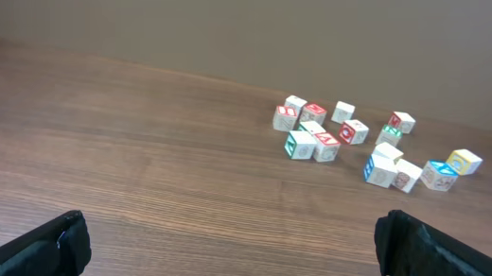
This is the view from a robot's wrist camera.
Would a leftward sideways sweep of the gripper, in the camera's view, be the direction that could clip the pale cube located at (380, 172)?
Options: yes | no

no

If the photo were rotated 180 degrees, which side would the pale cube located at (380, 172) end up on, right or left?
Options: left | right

left

